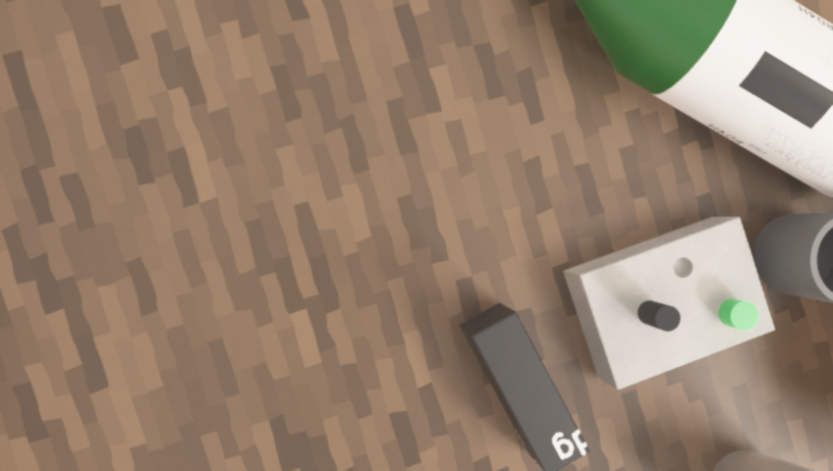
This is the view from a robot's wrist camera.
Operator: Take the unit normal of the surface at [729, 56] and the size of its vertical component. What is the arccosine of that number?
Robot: 27 deg
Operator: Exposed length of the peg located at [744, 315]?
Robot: 1.2 centimeters
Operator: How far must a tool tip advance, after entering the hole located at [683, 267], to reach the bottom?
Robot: 0.4 centimeters
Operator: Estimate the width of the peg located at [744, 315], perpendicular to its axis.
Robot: 1.4 centimeters
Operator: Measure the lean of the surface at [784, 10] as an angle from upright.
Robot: 62 deg
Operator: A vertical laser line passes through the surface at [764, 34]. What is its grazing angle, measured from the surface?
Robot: 89 deg
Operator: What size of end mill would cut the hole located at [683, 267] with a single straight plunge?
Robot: 1.0 centimeters
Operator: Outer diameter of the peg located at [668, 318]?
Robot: 1.2 centimeters
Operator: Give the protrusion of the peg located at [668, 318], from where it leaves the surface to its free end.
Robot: 2.0 centimeters
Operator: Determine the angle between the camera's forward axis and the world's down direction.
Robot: 6 deg
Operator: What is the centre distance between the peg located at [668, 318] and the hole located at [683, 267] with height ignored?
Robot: 2.9 centimeters
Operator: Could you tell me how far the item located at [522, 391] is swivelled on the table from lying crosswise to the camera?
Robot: 62 deg
